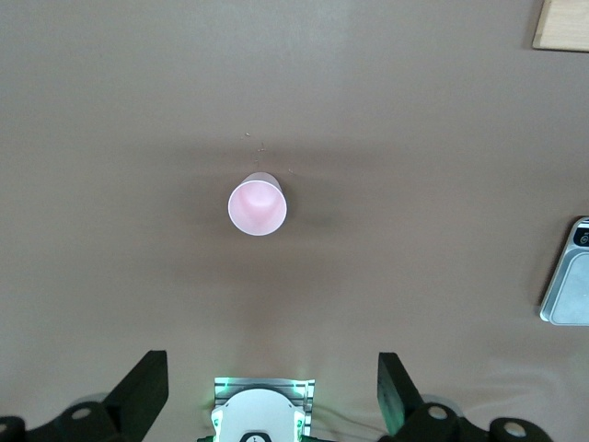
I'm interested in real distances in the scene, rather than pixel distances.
(1) how far apart the spot at pixel (352, 329) and the spot at pixel (5, 219)
Solution: 60cm
(2) What's the as-the-crow-flies distance from the spot at pixel (267, 407) to the spot at pixel (46, 273)?
Solution: 45cm
(3) When you look at this photo, can you tell me which of the two, the spot at pixel (361, 409) or the spot at pixel (257, 122), is positioned farther away from the camera that took it?
Solution: the spot at pixel (361, 409)
(4) Roughly how far is the spot at pixel (361, 409) from the spot at pixel (160, 148) in the actual scene?
Solution: 64cm
(5) distance from camera to the spot at pixel (267, 407)?
Solution: 67cm
